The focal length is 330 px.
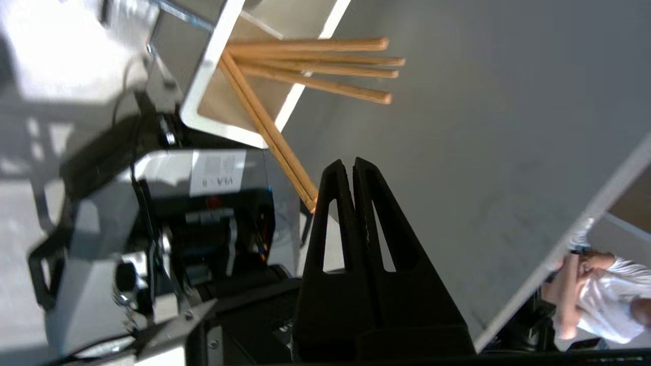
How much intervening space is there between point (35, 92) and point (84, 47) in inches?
4.77

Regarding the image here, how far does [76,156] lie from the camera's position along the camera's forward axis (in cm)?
69.8

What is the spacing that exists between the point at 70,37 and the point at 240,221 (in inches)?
19.17

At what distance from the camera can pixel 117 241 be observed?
0.597 m

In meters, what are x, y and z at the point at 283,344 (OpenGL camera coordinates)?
(-0.050, -0.187, -0.394)

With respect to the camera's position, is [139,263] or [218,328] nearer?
[218,328]

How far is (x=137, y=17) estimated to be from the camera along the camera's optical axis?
2.080 ft

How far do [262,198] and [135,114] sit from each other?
336 mm

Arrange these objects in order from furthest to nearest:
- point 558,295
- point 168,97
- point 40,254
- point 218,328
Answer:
point 558,295 > point 168,97 > point 40,254 > point 218,328

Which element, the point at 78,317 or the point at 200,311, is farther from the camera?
the point at 78,317

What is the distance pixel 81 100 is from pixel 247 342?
23.46 inches

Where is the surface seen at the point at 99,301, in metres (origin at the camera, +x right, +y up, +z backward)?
(-0.438, -0.222, -0.639)

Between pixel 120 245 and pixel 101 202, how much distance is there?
9.5 cm

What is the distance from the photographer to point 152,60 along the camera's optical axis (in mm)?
686

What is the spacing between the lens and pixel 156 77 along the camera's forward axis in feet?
2.321

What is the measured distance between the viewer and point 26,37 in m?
0.567

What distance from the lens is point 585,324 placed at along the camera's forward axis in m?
1.701

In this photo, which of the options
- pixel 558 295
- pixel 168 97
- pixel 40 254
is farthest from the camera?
pixel 558 295

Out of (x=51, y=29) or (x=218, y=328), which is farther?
(x=51, y=29)

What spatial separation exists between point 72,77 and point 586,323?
7.577 feet

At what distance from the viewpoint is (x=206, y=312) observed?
1.465 feet

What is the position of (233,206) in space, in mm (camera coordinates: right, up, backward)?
(-194, -39, -699)

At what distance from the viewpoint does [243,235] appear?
83.5 centimetres
